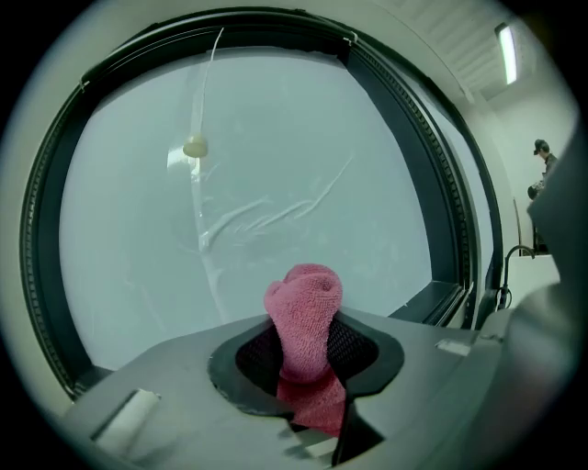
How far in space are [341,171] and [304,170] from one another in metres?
0.058

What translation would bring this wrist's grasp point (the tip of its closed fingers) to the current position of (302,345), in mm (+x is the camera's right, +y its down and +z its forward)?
(-3, 17, -35)

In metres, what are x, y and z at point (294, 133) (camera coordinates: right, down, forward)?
(-0.002, -0.150, 0.176)

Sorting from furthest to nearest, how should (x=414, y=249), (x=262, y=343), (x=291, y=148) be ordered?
(x=414, y=249), (x=291, y=148), (x=262, y=343)

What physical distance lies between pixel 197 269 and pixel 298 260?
0.377 ft

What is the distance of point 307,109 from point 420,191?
272mm

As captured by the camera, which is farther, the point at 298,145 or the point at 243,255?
the point at 298,145

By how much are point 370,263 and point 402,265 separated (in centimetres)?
8.0

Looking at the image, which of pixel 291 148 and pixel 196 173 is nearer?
pixel 196 173

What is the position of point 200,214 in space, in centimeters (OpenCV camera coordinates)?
(-10.8, -2.4, 13.9)

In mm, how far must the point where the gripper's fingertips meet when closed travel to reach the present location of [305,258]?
59

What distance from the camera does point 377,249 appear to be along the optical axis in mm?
190

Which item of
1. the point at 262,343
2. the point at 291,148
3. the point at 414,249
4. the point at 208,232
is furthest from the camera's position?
the point at 414,249

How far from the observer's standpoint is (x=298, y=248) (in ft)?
0.532

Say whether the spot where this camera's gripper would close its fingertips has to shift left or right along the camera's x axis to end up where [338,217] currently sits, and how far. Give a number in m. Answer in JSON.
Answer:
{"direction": "right", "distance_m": 0.049}

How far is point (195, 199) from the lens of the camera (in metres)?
0.139

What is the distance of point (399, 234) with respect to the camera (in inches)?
8.11

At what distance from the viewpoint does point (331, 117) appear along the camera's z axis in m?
0.197

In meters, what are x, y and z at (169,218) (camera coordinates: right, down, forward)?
(-0.148, -0.021, 0.129)

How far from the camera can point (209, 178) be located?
0.144m

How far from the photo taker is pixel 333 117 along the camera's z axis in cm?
19.9

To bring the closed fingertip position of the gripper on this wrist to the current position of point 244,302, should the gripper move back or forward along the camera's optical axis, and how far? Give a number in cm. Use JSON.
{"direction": "forward", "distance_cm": 3.2}

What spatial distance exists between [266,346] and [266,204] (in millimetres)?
138

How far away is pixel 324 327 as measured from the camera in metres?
0.079

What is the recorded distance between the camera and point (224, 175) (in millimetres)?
149

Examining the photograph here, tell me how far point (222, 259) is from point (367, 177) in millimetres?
236

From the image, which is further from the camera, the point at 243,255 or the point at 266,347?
the point at 243,255
